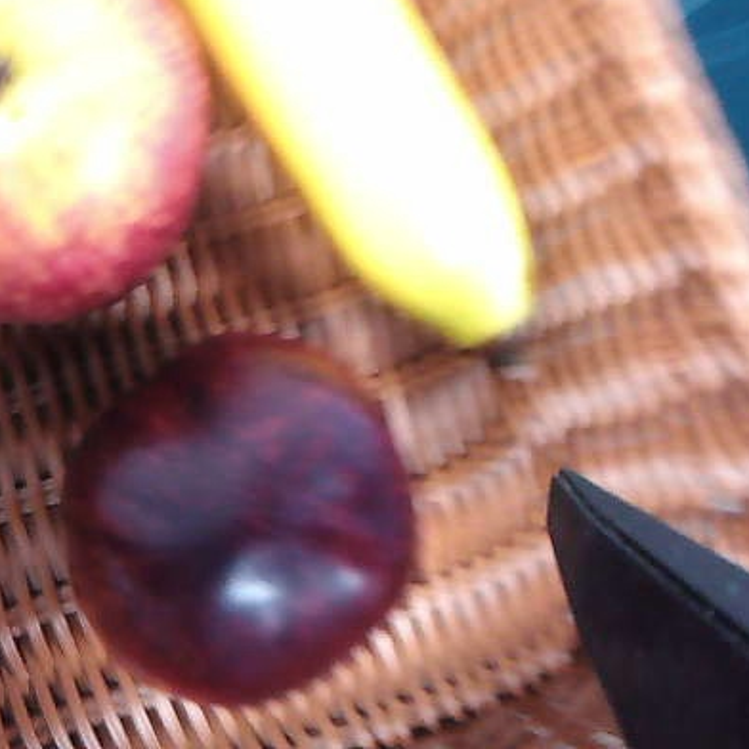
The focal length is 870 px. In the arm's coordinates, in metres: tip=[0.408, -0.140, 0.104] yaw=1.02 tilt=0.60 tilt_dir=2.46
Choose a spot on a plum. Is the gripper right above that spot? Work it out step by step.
Plum: at (243, 513)
Spot straight below the gripper: (259, 500)
Offset right in the picture ~ -0.002 m
Offset up in the picture ~ -0.002 m
Picture right, in the arm's axes = (cos(yaw), sin(yaw)) = (cos(1.02), sin(1.02)) = (0.523, 0.852)
Picture up, in the arm's axes = (-sin(yaw), cos(yaw)) = (-0.852, 0.523)
Move = offset right * picture right + offset up * picture up = -0.002 * (0.523, 0.852) + (-0.002) * (-0.852, 0.523) = (0.001, -0.003) m
New position = tip + move = (0.408, -0.140) + (0.001, -0.003) = (0.409, -0.143) m
Length of the move = sqrt(0.001**2 + (-0.003)**2) = 0.003 m
Lined up (within 0.02 m)? 0.003 < 0.02, so yes
